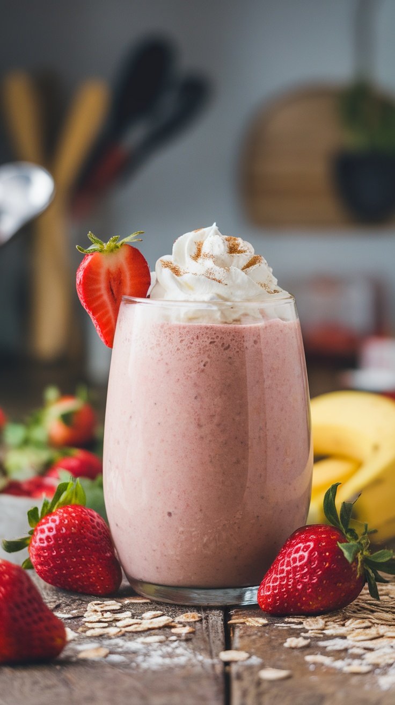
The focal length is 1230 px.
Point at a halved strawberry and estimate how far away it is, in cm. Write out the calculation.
Position in the image: (110, 280)
Endpoints: (99, 336), (117, 237)
Apparent span = √((117 - 99)² + (336 - 237)²) = 101 px
Real span ≈ 3.6 cm
Distance = focal length · real span / apparent span = 1230 · 3.6 / 101 = 43.8 cm
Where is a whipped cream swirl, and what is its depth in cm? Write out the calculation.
Position in the image: (214, 271)
Endpoints: (155, 266), (275, 278)
Apparent span = √((275 - 155)² + (278 - 266)²) = 121 px
Real span ≈ 4.3 cm
Distance = focal length · real span / apparent span = 1230 · 4.3 / 121 = 43.7 cm
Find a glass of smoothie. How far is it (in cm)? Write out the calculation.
Position in the image: (207, 425)
Endpoints: (196, 603), (216, 228)
Apparent span = √((216 - 196)² + (603 - 228)²) = 376 px
Real span ≈ 13.3 cm
Distance = focal length · real span / apparent span = 1230 · 13.3 / 376 = 43.5 cm
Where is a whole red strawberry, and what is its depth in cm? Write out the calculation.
Position in the image: (322, 566)
Endpoints: (261, 607), (370, 532)
Apparent span = √((370 - 261)² + (607 - 532)²) = 132 px
Real span ≈ 4.5 cm
Distance = focal length · real span / apparent span = 1230 · 4.5 / 132 = 41.9 cm
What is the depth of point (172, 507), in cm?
43.5
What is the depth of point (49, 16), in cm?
135.4
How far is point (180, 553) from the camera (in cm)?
43.6
